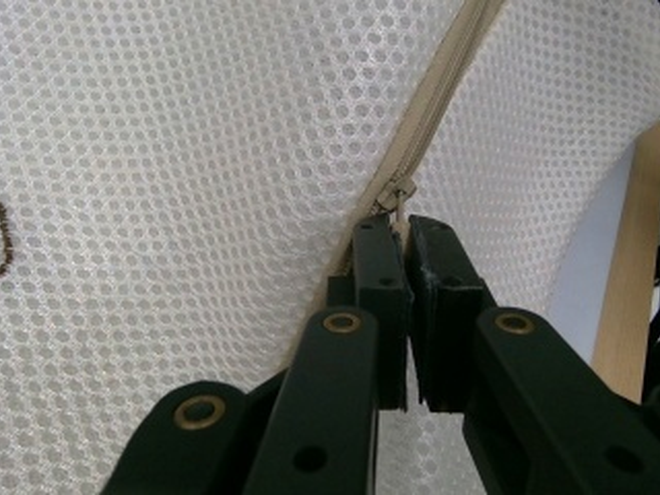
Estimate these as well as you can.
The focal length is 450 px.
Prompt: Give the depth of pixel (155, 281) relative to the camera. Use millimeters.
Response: 106 mm

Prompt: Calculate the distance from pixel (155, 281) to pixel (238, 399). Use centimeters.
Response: 5 cm

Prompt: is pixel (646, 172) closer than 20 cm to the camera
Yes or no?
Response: No

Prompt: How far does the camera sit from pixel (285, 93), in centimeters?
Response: 12 cm

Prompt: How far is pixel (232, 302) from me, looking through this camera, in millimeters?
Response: 110 mm

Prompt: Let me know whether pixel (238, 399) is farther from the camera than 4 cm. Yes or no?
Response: Yes

